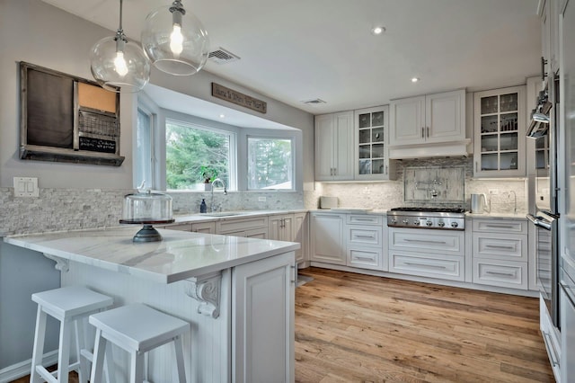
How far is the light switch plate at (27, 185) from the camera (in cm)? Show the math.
Opposite edges: (13, 187), (38, 187)
Actual size ≈ 15.6 cm
Size in the image = 38 − 13 = 25 px
Focal length ≈ 320 px
Distance = focal length × actual size ÷ size in the image = 320 × 15.6 ÷ 25 = 199.7 cm
